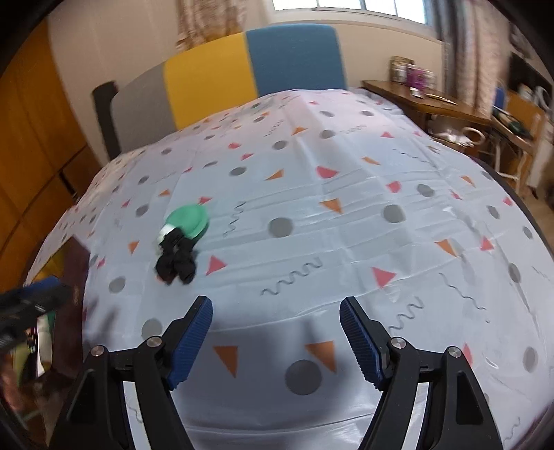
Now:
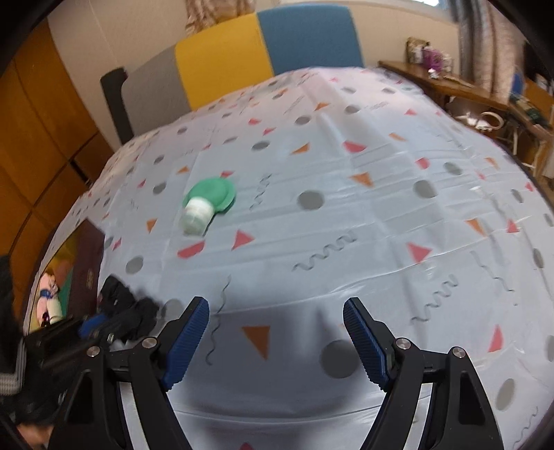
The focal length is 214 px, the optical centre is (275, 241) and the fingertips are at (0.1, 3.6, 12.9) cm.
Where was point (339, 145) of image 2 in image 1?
[312, 170]
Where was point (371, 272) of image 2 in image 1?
[334, 297]
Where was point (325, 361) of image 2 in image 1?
[289, 379]
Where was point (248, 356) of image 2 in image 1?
[219, 373]
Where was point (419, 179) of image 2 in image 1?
[389, 204]
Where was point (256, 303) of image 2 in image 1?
[226, 324]
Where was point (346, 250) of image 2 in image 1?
[311, 276]
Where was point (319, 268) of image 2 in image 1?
[285, 293]
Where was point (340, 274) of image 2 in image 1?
[305, 298]
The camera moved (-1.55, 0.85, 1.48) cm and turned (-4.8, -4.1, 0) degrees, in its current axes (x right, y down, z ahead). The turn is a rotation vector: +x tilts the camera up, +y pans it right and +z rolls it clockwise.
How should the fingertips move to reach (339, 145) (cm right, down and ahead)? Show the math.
Match in image 1: (312, 170)
Lens distortion: too large to triangulate
Estimated depth ≈ 28.3 cm
Right of the camera ≈ 9.4 cm
Down from the camera ≈ -14.3 cm
From the fingertips = (right, down, depth) − fingertips = (9.4, -14.3, 28.3) − (0.1, 3.6, 12.9) = (9.3, -17.9, 15.4) cm
Between the fingers? no
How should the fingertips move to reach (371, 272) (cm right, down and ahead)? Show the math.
Match in image 1: (334, 297)
Lens distortion: too large to triangulate
Estimated depth ≈ 17.5 cm
Right of the camera ≈ 8.5 cm
Down from the camera ≈ 2.7 cm
From the fingertips = (right, down, depth) − fingertips = (8.5, 2.7, 17.5) − (0.1, 3.6, 12.9) = (8.4, -0.9, 4.6) cm
Between the fingers? no
